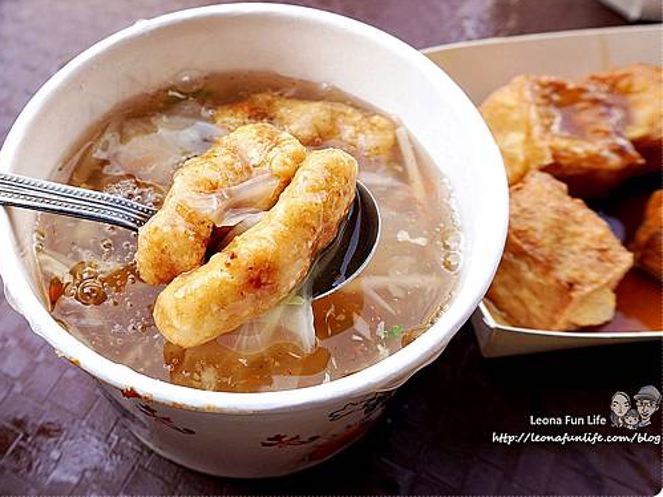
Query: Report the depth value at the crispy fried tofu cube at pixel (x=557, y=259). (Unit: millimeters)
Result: 370 mm.
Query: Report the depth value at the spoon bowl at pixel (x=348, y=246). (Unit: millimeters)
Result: 331 mm.
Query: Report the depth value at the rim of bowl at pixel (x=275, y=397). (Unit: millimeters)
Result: 280 mm.
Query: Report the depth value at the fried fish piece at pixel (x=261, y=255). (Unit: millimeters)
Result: 286 mm.
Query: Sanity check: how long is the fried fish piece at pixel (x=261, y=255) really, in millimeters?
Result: 62 mm.
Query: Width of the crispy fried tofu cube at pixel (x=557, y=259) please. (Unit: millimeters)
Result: 41 mm.
